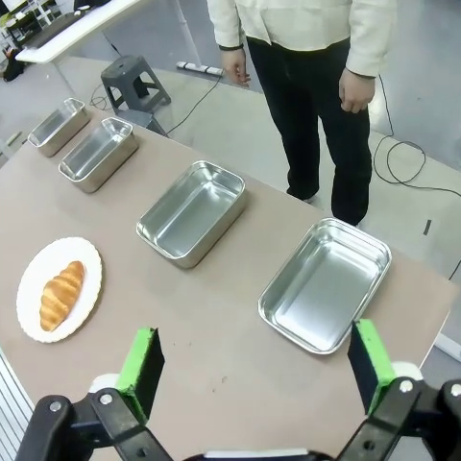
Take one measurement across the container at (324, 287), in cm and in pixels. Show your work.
Physical size: about 18.7 cm
Edge pixels: (290, 338), (358, 229)
Size in pixels = sqrt((358 - 290)^2 + (338 - 229)^2) = 128 px
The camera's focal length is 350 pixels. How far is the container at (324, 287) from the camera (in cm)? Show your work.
Depth = focal length * physical size / size in pixels = 350 * 18.7 / 128 = 51.1 cm
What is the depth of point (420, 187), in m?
1.553
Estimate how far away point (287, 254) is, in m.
0.550
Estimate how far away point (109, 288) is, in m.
0.596
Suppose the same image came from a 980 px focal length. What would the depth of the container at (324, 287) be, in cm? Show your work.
Depth = focal length * physical size / size in pixels = 980 * 18.7 / 128 = 143.2 cm
